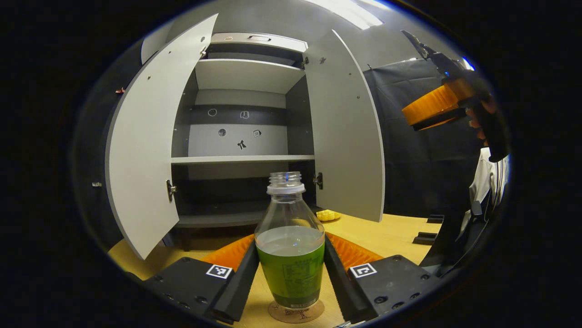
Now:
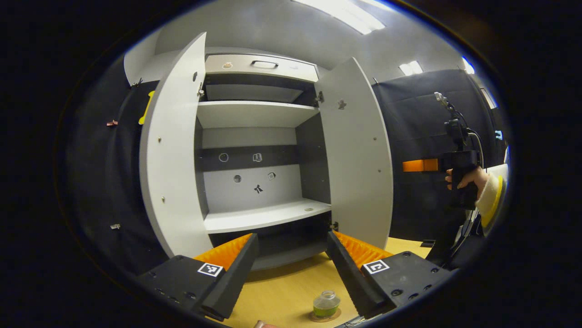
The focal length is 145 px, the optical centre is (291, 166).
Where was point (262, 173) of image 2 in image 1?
[247, 130]
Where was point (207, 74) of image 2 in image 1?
[211, 43]
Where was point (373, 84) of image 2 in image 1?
[367, 70]
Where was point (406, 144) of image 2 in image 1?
[400, 121]
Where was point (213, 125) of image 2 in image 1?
[209, 86]
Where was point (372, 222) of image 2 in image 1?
[359, 160]
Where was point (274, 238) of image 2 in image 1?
[252, 200]
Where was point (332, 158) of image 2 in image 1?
[314, 105]
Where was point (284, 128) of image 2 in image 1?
[275, 93]
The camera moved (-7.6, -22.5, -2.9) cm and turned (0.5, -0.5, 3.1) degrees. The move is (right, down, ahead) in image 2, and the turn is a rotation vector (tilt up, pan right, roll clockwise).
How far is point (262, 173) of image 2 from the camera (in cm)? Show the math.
Match in image 1: (247, 130)
Lens distortion: too large to triangulate
Depth by eye: about 71.3 cm
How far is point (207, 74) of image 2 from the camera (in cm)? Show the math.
Match in image 1: (211, 43)
Lens distortion: too large to triangulate
Depth by eye: about 38.0 cm
